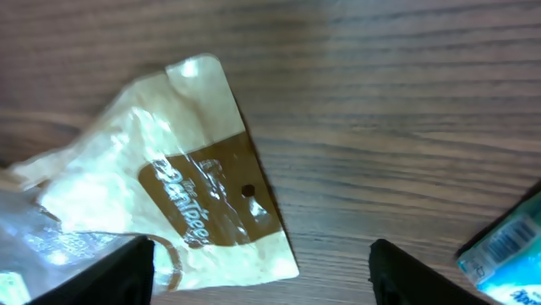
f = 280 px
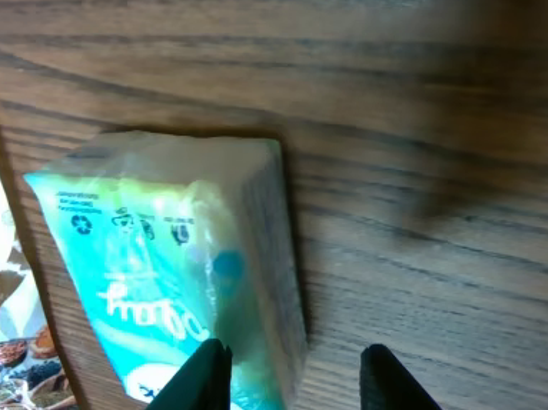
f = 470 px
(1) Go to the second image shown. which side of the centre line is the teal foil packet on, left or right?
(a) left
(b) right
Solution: a
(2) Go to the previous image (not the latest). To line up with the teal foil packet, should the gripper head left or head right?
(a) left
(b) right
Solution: b
